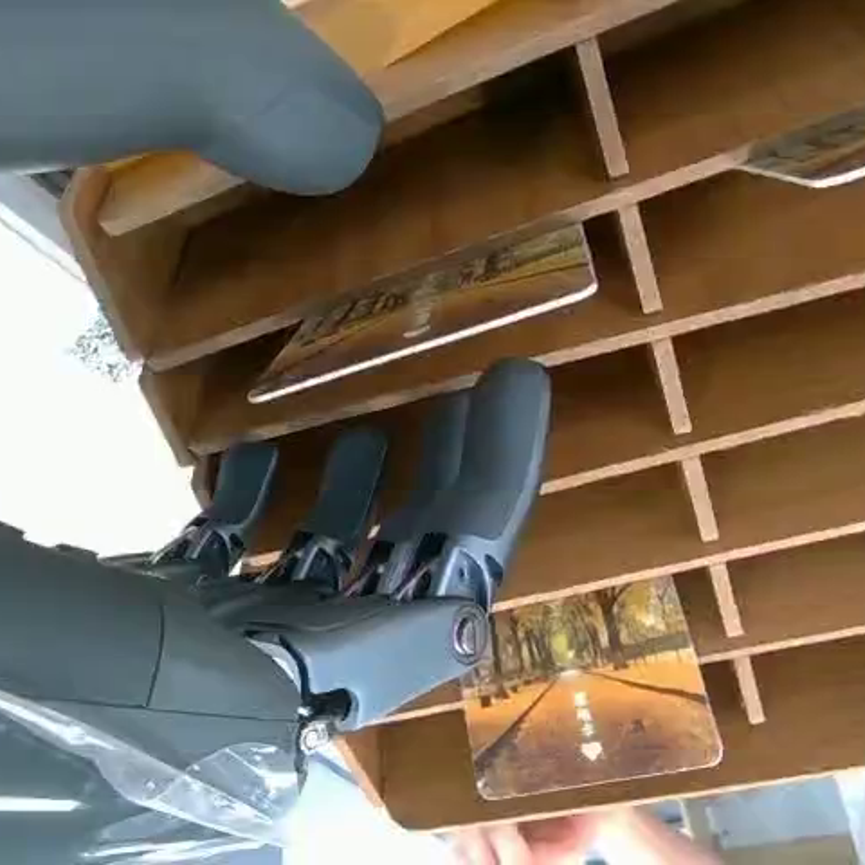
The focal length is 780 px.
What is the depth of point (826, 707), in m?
0.180
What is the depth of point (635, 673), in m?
0.175
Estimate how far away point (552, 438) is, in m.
0.166
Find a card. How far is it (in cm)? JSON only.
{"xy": [586, 703], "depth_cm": 17.6}
